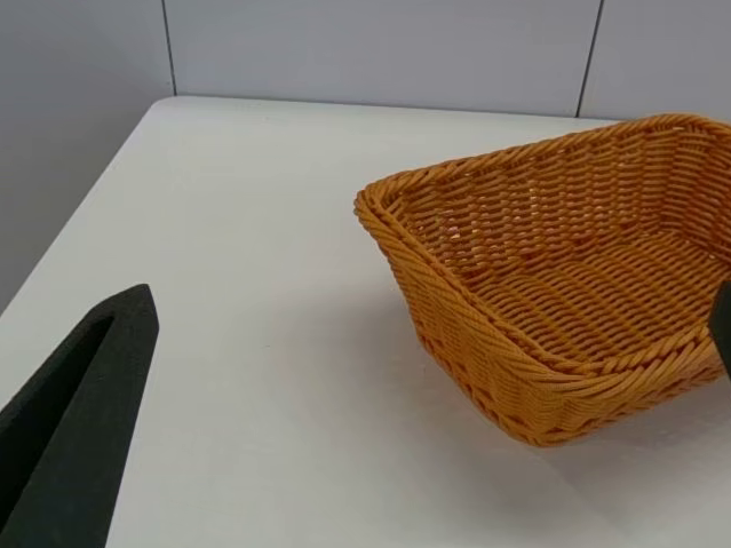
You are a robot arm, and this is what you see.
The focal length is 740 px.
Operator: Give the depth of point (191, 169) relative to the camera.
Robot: 23.0 inches
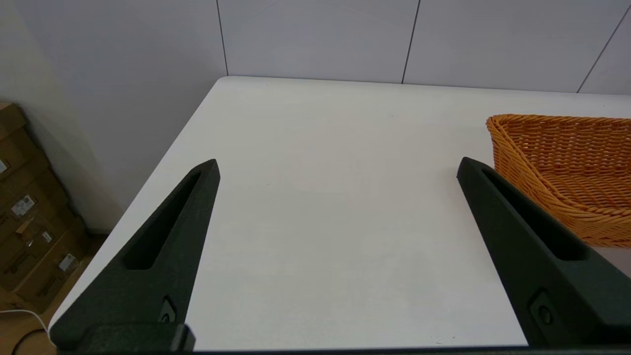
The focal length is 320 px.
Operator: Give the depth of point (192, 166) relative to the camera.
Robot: 17.2 inches
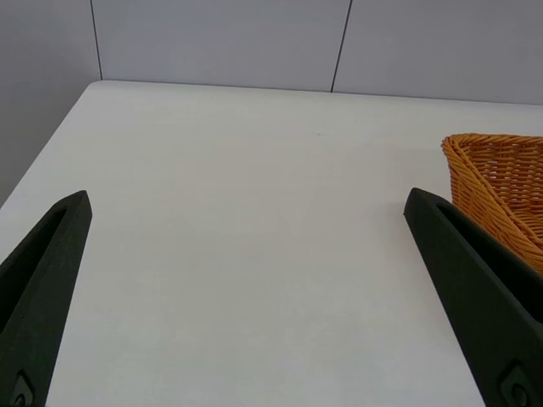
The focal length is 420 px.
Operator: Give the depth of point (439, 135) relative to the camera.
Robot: 25.3 inches
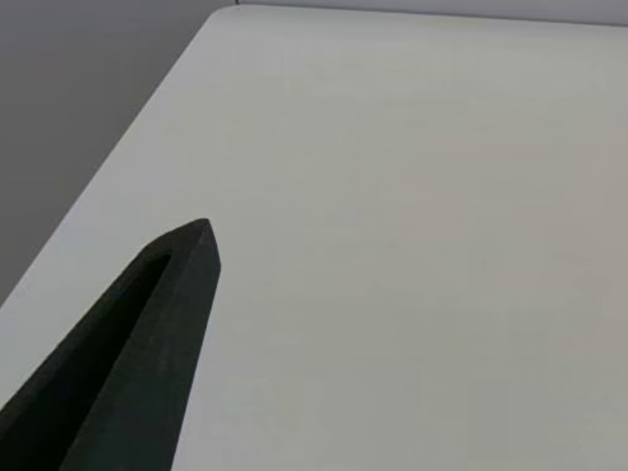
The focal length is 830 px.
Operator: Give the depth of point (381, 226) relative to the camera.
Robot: 18.4 inches
